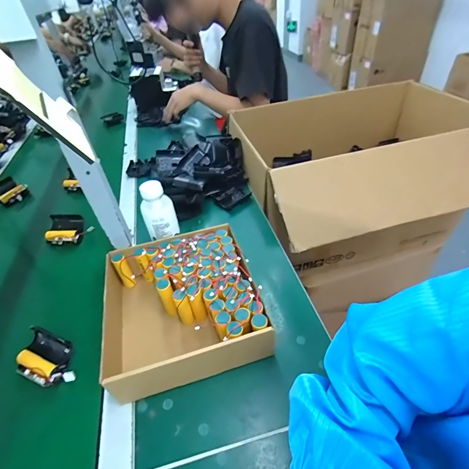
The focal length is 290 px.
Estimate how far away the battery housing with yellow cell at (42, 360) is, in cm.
44.0
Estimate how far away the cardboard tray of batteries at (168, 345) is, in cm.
48.0
